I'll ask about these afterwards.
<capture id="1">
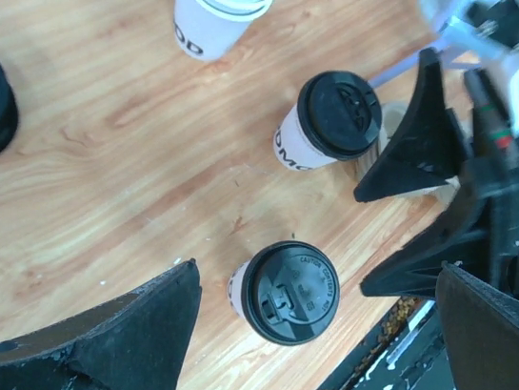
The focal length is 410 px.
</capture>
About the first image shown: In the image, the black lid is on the right.
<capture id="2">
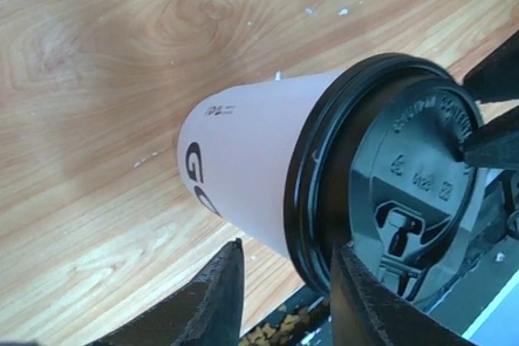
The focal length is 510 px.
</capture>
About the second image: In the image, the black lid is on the right.
